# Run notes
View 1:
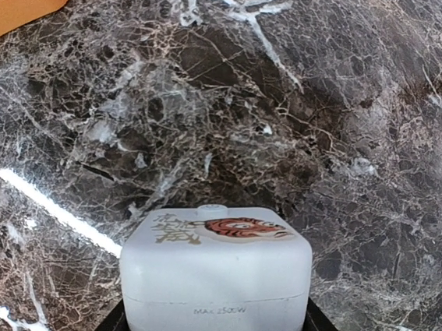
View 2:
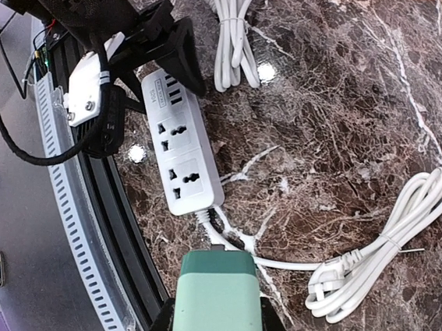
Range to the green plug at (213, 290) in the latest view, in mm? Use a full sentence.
The range from the camera to the green plug at (213, 290) in the latest view is 78 millimetres.

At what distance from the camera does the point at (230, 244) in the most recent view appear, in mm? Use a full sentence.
The point at (230, 244) in the most recent view sits 262 millimetres from the camera.

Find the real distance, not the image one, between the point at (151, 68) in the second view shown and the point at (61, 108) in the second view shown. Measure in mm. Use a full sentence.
The real-world distance between the point at (151, 68) in the second view shown and the point at (61, 108) in the second view shown is approximately 167 millimetres.

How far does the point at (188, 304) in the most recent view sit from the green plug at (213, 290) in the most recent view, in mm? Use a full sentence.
The green plug at (213, 290) in the most recent view and the point at (188, 304) in the most recent view sit about 9 millimetres from each other.

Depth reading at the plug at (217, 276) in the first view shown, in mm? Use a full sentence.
Along the camera's viewing axis, the plug at (217, 276) in the first view shown is 64 millimetres out.

